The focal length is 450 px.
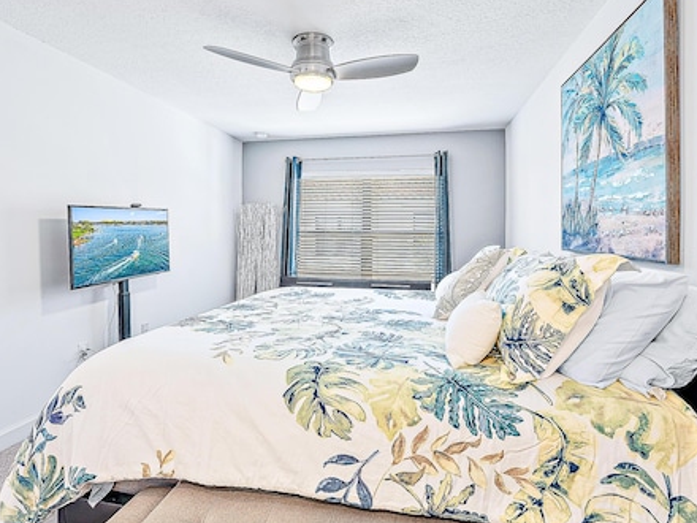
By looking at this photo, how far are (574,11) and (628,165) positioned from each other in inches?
38.8

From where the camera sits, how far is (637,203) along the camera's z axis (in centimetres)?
186

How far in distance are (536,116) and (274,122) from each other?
2.53m

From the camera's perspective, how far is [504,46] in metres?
2.77

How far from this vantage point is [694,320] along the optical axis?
1.38 meters

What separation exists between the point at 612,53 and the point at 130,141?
3372 mm

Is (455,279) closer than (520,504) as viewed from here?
No

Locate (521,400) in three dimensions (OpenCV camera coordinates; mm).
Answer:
(536, 426, 1412)

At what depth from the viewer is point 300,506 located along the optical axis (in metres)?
1.44

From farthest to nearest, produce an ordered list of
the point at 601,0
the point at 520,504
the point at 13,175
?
the point at 13,175, the point at 601,0, the point at 520,504

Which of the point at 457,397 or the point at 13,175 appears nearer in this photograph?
the point at 457,397

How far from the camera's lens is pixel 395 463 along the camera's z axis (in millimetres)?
1410

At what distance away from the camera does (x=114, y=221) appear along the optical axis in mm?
3109

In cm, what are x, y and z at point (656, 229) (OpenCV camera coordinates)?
(119, -13, 174)

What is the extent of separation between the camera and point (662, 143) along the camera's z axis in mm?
1660

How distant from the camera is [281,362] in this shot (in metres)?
1.64

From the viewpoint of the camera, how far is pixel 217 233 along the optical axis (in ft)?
16.6

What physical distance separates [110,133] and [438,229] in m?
3.39

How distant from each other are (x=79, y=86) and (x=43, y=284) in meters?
1.39

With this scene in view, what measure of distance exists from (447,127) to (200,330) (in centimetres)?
376

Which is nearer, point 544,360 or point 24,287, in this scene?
point 544,360

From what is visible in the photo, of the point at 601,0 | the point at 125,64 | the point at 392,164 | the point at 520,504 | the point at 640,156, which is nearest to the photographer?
the point at 520,504

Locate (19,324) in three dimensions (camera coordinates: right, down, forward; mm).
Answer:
(-1993, 376, 2687)
